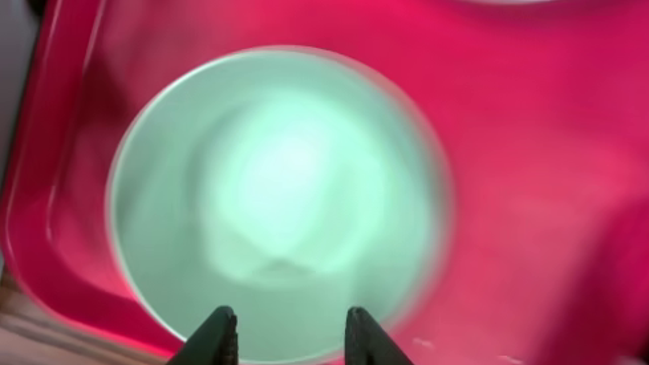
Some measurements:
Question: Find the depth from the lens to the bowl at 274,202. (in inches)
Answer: About 8.2 in.

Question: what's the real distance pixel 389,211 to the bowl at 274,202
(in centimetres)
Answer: About 5.6 cm.

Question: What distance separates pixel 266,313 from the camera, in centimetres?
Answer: About 20.4 cm.

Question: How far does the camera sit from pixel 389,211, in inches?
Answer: About 8.4 in.

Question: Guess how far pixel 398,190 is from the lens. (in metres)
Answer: About 0.212 m.

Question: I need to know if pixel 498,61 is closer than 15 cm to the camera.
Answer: No.

